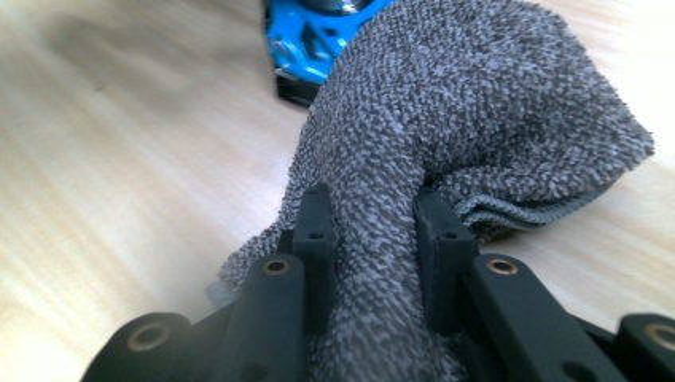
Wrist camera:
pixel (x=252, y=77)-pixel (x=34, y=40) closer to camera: pixel (x=252, y=77)
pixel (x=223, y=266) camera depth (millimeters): 112
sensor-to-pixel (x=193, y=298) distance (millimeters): 115
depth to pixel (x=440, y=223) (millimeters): 76
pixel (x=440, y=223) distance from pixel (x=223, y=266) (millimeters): 72
